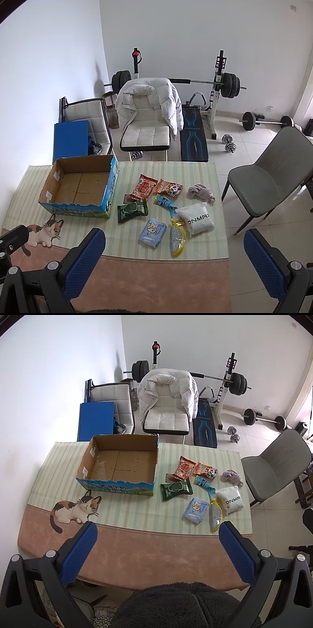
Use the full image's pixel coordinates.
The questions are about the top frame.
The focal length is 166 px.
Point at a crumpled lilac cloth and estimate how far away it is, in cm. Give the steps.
Position in the image: (201, 194)
Edges: (188, 189), (213, 196)
Size in pixels = sqrt((213 - 188)^2 + (196 - 189)^2) = 26 px
Real size ≈ 10.2 cm
Distance from the camera = focal length * real size / size in pixels = 166 * 10.2 / 26 = 65.1 cm
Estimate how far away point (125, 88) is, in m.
1.22
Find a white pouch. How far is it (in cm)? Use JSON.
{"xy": [197, 221], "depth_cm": 56.7}
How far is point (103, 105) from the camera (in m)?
1.07
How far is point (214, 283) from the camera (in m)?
0.47
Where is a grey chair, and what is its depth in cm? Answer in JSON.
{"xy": [270, 173], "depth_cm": 109.4}
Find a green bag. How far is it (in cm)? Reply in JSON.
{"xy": [133, 211], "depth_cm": 59.4}
